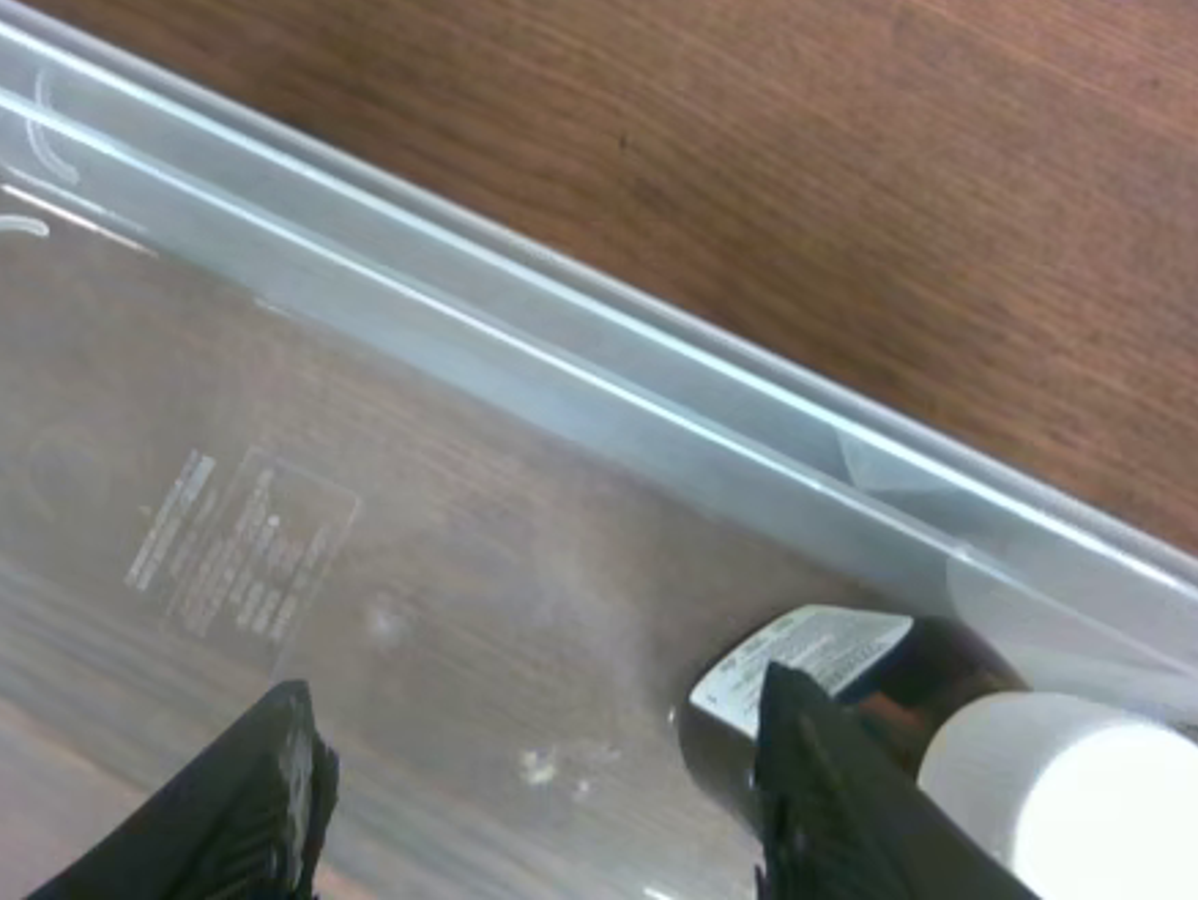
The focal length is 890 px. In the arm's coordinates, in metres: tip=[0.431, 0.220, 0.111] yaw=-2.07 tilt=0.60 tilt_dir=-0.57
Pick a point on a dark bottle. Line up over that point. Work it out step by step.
Dark bottle: at (906, 668)
Spot straight below the gripper: (479, 633)
Offset right in the image ≈ 0.067 m
Offset up in the image ≈ 0.001 m
Image right, in the arm's axes = (cos(yaw), sin(yaw)) = (cos(-2.07), sin(-2.07)) = (-0.479, -0.878)
Image up, in the arm's axes = (-sin(yaw), cos(yaw)) = (0.878, -0.479)
Move = offset right * image right + offset up * image up = 0.067 * (-0.479, -0.878) + 0.001 * (0.878, -0.479) = (-0.031, -0.059) m
New position = tip + move = (0.431, 0.220) + (-0.031, -0.059) = (0.400, 0.161) m
Length of the move = sqrt((-0.031)^2 + (-0.059)^2) = 0.067 m
Lined up before the move (within 0.02 m)? 0.067 >= 0.02, so no
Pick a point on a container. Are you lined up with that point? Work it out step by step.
Container: at (140, 425)
Spot straight below the gripper: (479, 633)
Offset right in the image ≈ -0.083 m
Offset up in the image ≈ 0.049 m
Image right, in the arm's axes = (cos(yaw), sin(yaw)) = (cos(-2.07), sin(-2.07)) = (-0.479, -0.878)
Image up, in the arm's axes = (-sin(yaw), cos(yaw)) = (0.878, -0.479)
Move = offset right * image right + offset up * image up = -0.083 * (-0.479, -0.878) + 0.049 * (0.878, -0.479) = (0.083, 0.049) m
New position = tip + move = (0.431, 0.220) + (0.083, 0.049) = (0.514, 0.269) m
Length of the move = sqrt(0.083^2 + 0.049^2) = 0.096 m
Lined up (within 0.02 m)? 0.096 >= 0.02, so no
